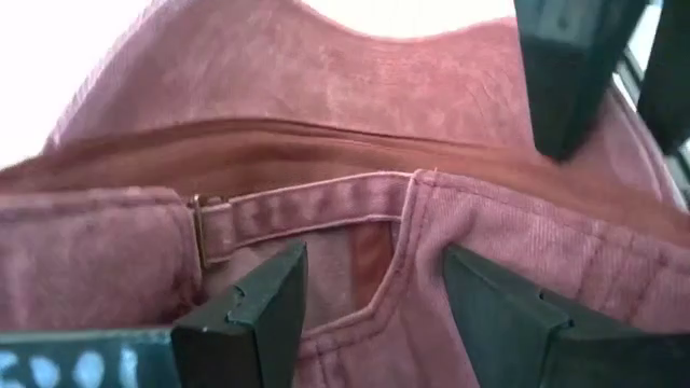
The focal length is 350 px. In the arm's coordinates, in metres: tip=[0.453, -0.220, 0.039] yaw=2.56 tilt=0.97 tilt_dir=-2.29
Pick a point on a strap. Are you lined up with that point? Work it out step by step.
Strap: pixel (303, 210)
Going straight down, the gripper lands at: (376, 264)
Error right in the picture ≈ -0.025 m
Error up in the picture ≈ 0.017 m
Picture right, in the arm's axes = (cos(yaw), sin(yaw)) = (cos(2.56), sin(2.56)) = (-0.836, 0.549)
Picture up, in the arm's axes = (-sin(yaw), cos(yaw)) = (-0.549, -0.836)
Move = error right · picture right + error up · picture up = -0.025 · (-0.836, 0.549) + 0.017 · (-0.549, -0.836) = (0.012, -0.028) m
Target = tip + move = (0.453, -0.220) + (0.012, -0.028) = (0.465, -0.248) m
Distance to move = √(0.012² + (-0.028)²) = 0.030 m
Lined up (within 0.02 m)? 0.030 ≥ 0.02, so no
